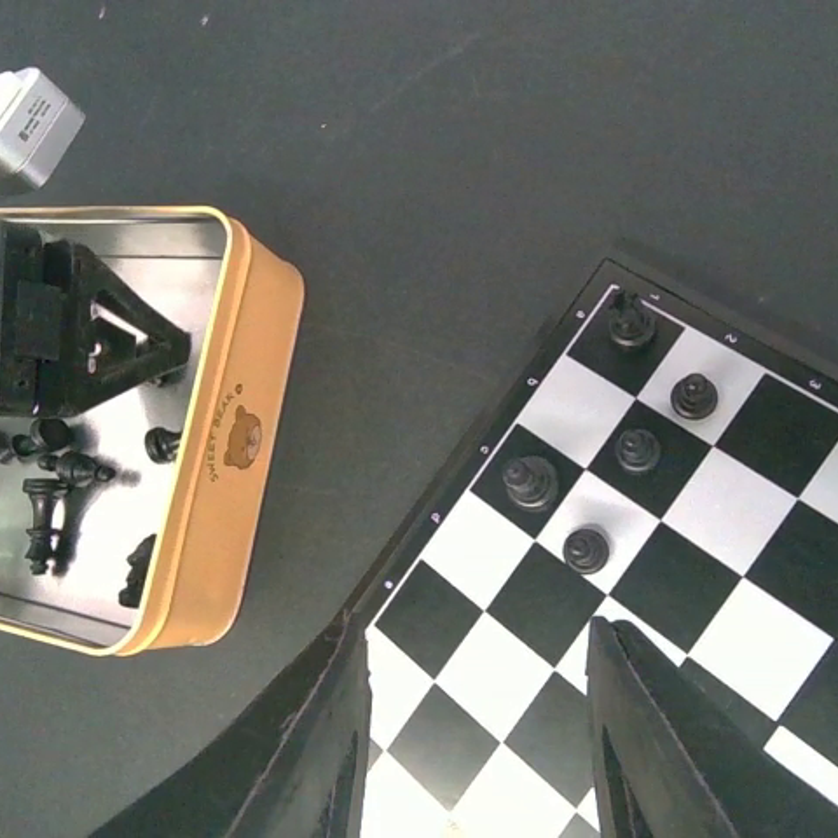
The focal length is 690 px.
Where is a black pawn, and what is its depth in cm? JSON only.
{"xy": [695, 393], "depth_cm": 23.5}
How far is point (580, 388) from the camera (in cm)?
25.4
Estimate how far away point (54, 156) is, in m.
0.260
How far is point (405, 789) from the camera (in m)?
0.242
